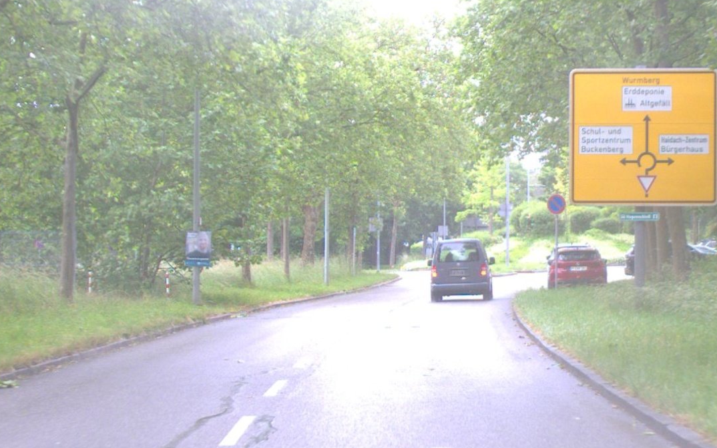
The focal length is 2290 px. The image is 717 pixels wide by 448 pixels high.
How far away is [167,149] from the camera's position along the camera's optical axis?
5419 cm

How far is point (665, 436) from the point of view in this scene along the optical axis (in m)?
19.0

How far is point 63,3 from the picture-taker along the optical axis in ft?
134

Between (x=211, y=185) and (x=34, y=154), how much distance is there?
10495 mm

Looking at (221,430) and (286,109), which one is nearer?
(221,430)

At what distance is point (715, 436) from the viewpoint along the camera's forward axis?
17.9 m

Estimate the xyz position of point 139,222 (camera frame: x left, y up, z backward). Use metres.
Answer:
(6.82, 0.03, -71.63)

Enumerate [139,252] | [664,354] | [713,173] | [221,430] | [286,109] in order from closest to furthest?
[221,430] < [664,354] < [713,173] < [286,109] < [139,252]

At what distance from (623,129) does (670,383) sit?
20092 millimetres

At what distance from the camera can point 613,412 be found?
2172cm

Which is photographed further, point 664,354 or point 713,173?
point 713,173

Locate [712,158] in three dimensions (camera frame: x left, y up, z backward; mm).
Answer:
(-6548, 1204, -42186)

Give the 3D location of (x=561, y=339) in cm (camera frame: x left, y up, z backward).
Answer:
(-322, -182, -3605)

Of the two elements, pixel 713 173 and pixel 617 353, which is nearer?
pixel 617 353

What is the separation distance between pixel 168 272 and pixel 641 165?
73.0 feet

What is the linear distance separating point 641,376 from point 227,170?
116ft

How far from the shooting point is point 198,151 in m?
58.9

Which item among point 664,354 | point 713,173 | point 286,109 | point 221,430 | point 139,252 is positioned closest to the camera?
point 221,430

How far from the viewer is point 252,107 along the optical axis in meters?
53.6

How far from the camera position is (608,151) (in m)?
42.4

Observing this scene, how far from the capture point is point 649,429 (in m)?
19.8

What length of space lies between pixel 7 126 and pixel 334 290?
24726 millimetres

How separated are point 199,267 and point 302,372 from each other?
113ft
